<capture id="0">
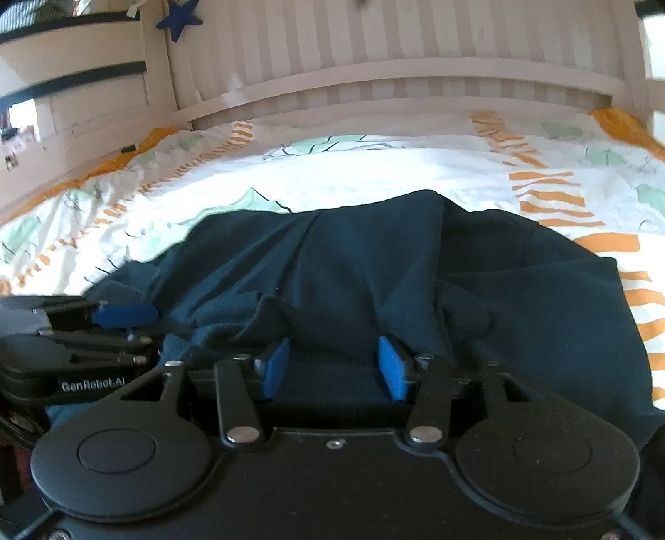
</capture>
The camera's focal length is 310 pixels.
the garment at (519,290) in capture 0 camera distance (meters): 0.159
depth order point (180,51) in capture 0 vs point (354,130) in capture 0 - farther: point (180,51) in capture 0
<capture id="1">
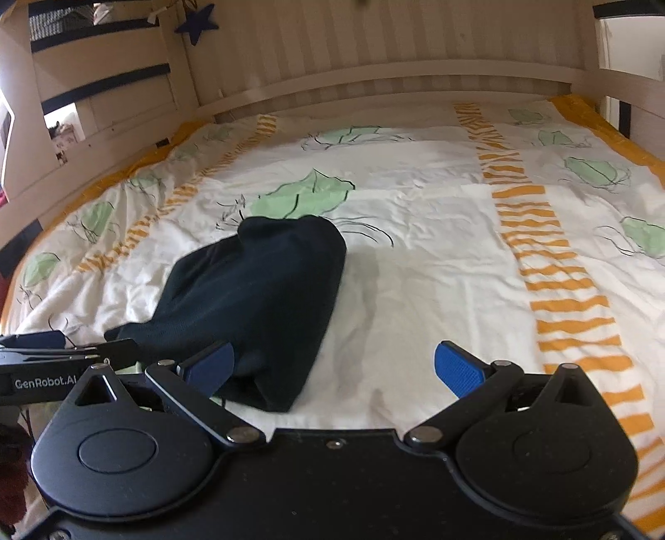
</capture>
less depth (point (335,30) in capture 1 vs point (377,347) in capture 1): point (377,347) in capture 1
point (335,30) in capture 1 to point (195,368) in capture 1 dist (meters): 1.378
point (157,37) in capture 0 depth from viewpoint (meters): 0.923
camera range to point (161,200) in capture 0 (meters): 0.549
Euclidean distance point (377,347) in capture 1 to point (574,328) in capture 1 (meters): 0.199
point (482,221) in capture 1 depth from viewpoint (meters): 0.427
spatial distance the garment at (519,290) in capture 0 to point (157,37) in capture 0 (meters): 1.617
